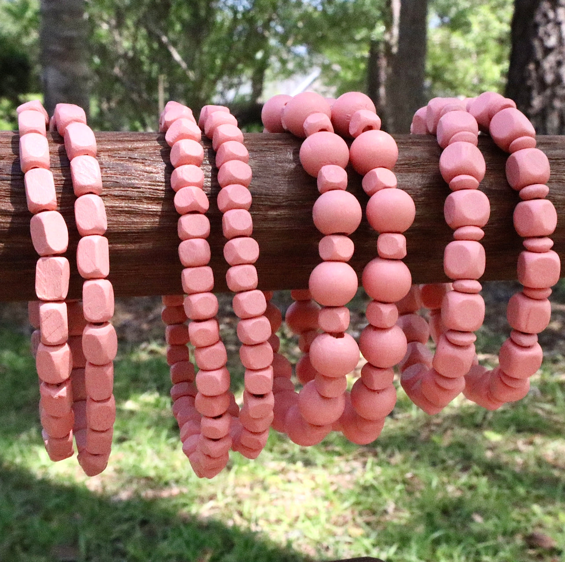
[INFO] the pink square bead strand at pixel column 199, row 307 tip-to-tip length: 0.078 m.
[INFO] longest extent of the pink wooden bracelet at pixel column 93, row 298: 0.072 m.
